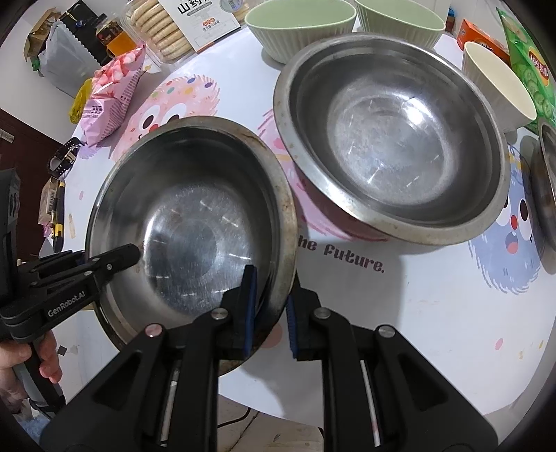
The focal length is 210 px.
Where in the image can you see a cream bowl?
[497, 83]

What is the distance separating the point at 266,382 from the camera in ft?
0.445

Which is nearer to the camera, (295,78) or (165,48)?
(295,78)

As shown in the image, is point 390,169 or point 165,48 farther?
point 165,48

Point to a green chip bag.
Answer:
(528,58)

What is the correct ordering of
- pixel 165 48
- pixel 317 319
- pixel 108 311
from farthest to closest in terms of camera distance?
pixel 165 48 > pixel 108 311 > pixel 317 319

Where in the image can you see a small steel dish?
[546,181]

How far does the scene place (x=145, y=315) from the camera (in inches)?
5.87

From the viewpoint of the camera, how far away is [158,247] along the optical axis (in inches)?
6.90

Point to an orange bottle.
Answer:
(115, 38)

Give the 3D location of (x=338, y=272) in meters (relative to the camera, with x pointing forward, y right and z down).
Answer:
(0.143, 0.050, 0.039)

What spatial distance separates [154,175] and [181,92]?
0.146 metres

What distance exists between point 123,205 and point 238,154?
12.1 centimetres

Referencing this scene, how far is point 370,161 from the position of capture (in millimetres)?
153

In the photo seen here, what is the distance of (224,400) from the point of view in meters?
0.139

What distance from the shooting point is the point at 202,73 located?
0.231 meters

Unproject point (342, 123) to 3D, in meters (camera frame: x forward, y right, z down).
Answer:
(0.166, 0.064, -0.083)

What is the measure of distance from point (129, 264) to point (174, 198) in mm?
76

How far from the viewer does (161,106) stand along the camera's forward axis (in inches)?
9.25

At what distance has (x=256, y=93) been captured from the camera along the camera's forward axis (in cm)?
19.6

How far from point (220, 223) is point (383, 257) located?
0.416 ft
